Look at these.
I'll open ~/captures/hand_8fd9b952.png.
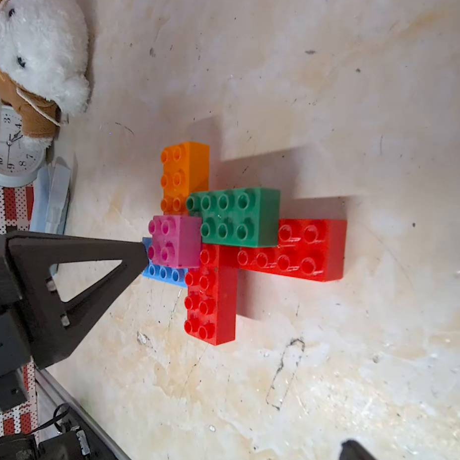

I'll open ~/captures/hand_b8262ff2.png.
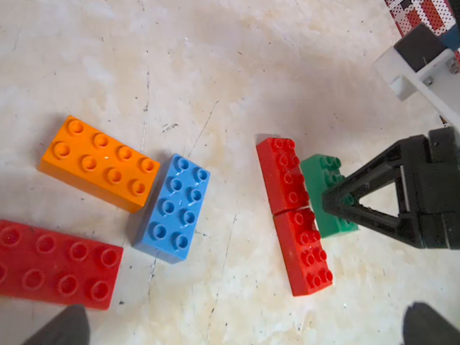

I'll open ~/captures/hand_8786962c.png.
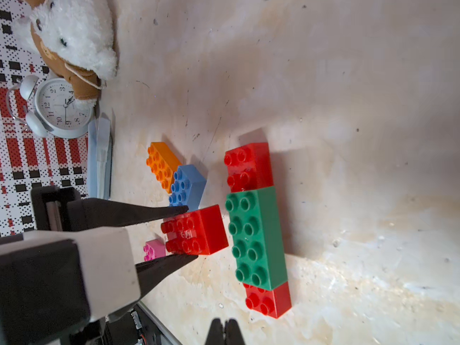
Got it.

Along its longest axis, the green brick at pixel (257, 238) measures 2.5 inches.
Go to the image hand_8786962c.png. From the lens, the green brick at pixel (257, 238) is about 6.4 inches away.
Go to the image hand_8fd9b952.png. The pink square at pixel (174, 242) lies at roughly 8.5 inches from the camera.
